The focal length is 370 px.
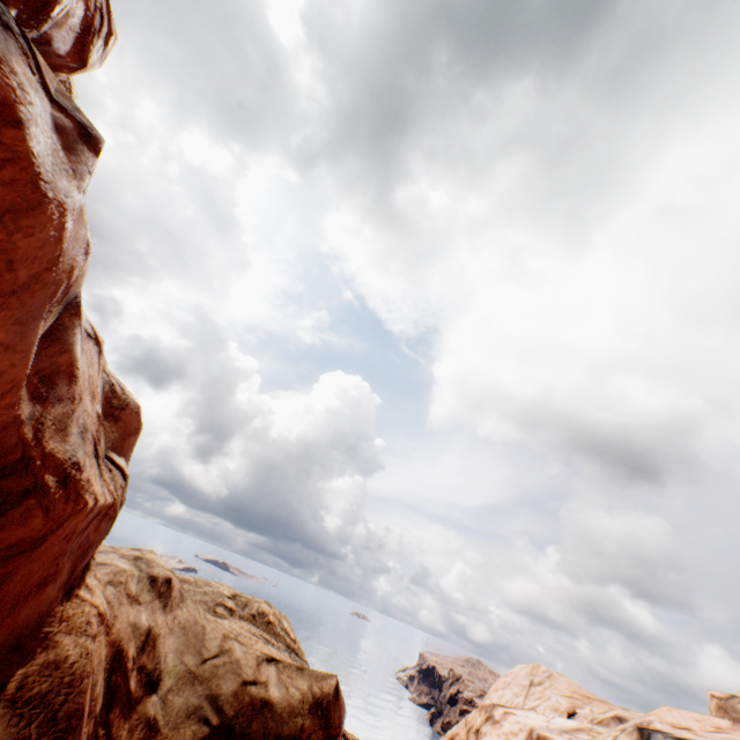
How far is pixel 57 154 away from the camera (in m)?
3.43

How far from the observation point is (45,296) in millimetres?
3729

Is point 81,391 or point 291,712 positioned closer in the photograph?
point 81,391

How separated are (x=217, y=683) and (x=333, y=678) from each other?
2.90 meters

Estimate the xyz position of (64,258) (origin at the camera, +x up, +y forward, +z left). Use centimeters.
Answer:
(117, 387, 320)

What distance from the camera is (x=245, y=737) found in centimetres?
688

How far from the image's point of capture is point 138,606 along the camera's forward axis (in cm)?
769

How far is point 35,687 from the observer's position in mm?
4219

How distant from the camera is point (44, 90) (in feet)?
11.1

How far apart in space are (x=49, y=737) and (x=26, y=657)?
0.93 m

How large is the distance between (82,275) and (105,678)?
613 cm

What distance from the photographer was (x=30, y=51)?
130 inches

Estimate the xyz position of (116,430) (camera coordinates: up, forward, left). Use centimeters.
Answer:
(-135, 823, 565)

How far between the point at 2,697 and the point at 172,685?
4216mm

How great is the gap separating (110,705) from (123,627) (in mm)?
1142

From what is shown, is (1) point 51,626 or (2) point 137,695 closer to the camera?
(1) point 51,626

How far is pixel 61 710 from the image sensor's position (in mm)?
4207

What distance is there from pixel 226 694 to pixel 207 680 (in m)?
0.52

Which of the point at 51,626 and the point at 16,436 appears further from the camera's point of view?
the point at 51,626

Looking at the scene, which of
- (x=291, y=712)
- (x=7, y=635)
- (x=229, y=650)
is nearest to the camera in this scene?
(x=7, y=635)

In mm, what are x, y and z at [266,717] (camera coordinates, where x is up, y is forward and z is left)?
(-6926, 7375, 2063)

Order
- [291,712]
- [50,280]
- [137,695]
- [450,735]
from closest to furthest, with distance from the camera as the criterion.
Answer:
[50,280] → [137,695] → [291,712] → [450,735]

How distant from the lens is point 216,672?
7859mm
